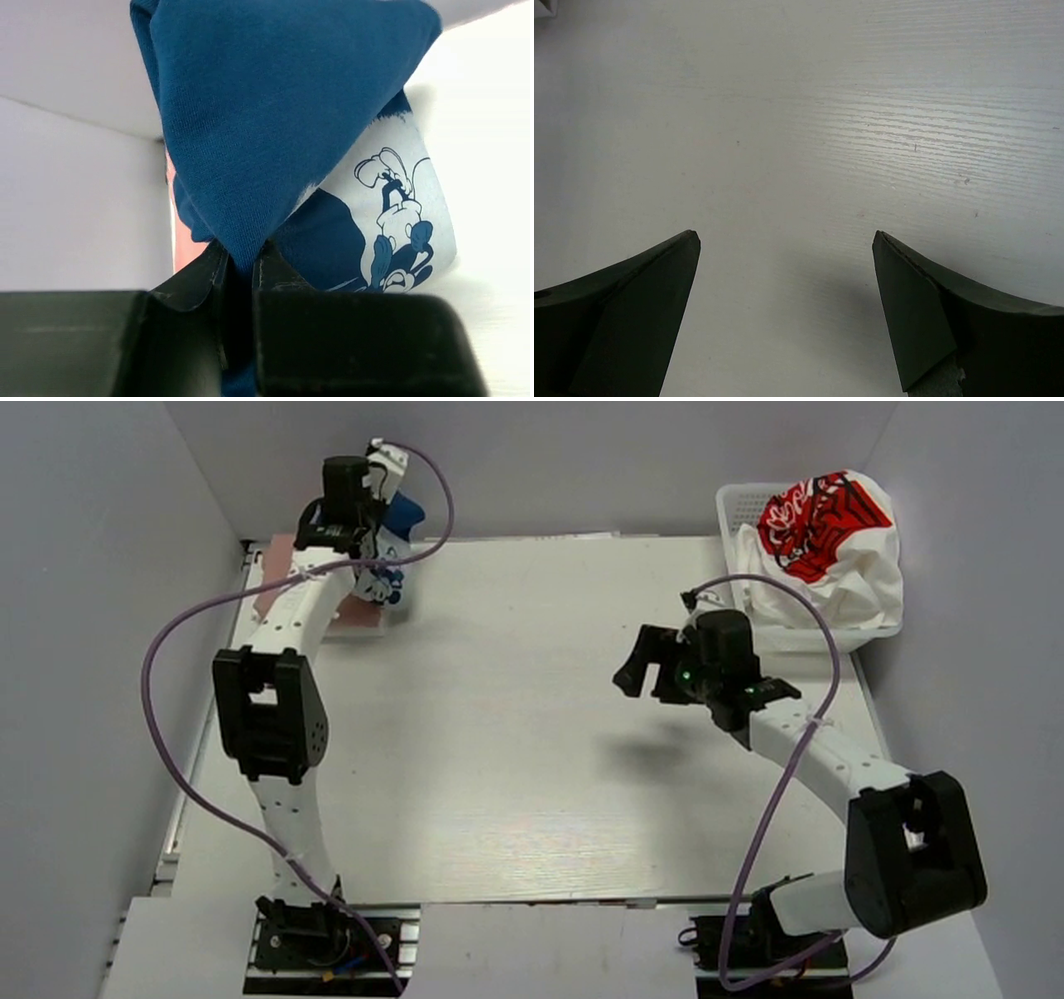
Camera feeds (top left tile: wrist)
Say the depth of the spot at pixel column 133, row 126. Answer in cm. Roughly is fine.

46

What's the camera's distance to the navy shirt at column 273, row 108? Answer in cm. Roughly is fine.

13

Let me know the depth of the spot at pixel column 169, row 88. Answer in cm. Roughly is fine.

11

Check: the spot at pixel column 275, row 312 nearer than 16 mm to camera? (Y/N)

N

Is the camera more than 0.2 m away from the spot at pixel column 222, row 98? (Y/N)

N

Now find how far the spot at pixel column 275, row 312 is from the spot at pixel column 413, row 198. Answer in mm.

195

